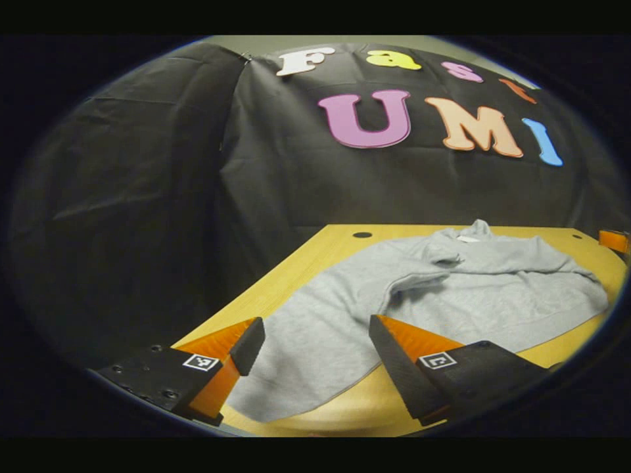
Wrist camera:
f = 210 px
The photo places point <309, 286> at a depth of 312mm.
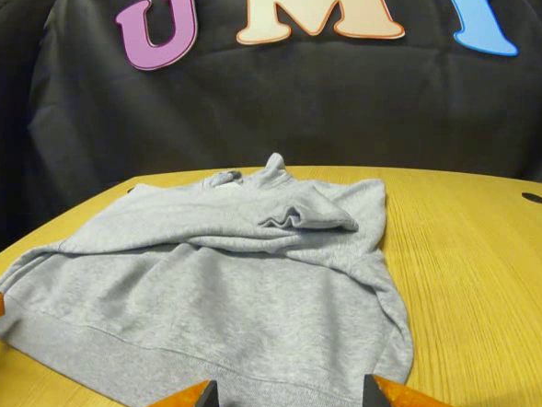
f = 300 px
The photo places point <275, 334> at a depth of 192mm.
